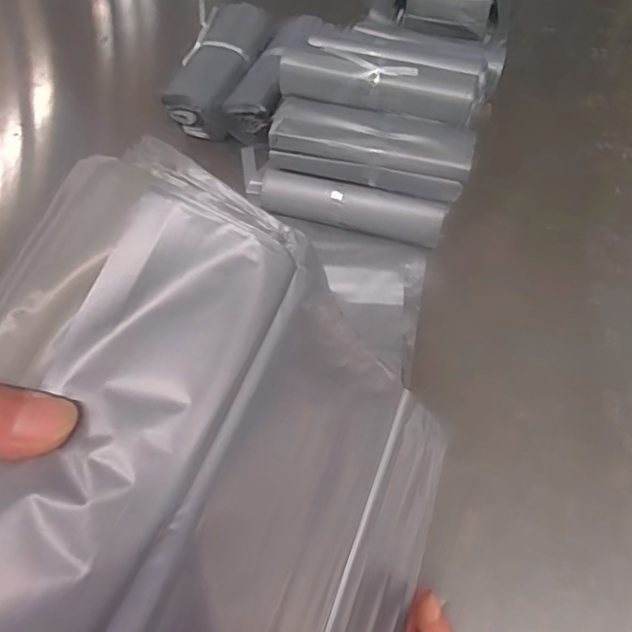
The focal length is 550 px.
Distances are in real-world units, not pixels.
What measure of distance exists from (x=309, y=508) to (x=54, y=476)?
12.1cm

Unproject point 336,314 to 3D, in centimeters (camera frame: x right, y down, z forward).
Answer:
(1.0, -0.1, 25.5)

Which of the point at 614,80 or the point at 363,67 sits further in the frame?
the point at 614,80

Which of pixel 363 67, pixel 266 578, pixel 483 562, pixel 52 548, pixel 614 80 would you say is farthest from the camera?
pixel 614 80

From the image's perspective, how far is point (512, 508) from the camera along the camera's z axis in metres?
0.52

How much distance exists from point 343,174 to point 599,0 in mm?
939

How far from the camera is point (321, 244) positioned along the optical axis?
0.63m

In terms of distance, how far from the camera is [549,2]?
3.065 ft

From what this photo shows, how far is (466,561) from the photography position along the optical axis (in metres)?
0.52

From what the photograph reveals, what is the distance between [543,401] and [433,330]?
0.456ft

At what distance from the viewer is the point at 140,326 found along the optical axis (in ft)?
0.65

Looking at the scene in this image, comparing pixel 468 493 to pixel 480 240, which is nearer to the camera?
pixel 468 493

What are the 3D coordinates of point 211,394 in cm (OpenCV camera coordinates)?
(-3.6, 2.7, 19.6)

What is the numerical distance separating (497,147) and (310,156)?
285 millimetres

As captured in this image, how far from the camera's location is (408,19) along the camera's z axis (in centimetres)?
80.5

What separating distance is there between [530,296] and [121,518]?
0.56 meters

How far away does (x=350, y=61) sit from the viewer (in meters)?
0.62

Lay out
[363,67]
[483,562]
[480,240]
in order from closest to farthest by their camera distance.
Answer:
[483,562]
[363,67]
[480,240]

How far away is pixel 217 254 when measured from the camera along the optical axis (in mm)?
200

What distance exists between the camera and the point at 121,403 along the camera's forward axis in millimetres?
189

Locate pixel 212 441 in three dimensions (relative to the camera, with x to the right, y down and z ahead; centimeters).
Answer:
(-3.5, 4.2, 19.3)

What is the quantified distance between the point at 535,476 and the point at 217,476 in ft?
1.40

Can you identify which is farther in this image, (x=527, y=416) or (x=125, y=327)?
(x=527, y=416)
